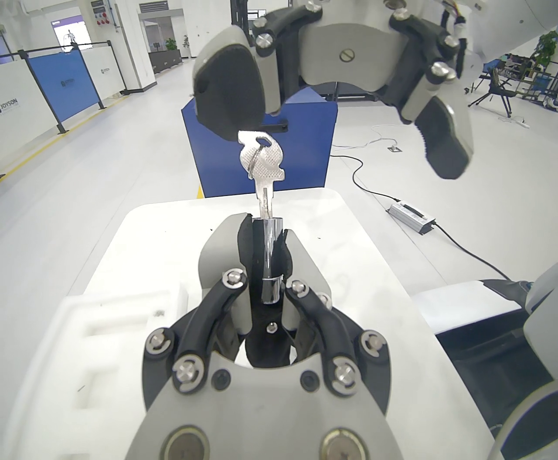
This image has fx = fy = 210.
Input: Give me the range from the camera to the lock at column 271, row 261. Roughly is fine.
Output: 109 millimetres
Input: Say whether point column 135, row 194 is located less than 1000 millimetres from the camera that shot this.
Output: no
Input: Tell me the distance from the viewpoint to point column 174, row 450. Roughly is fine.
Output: 46 millimetres
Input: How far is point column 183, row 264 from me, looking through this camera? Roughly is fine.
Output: 432 millimetres
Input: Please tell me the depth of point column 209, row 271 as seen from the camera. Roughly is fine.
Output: 91 millimetres
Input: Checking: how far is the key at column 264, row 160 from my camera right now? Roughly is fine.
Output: 116 millimetres
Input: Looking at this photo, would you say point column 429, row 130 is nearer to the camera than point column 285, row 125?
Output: yes
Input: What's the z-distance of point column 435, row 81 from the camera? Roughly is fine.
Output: 92 millimetres
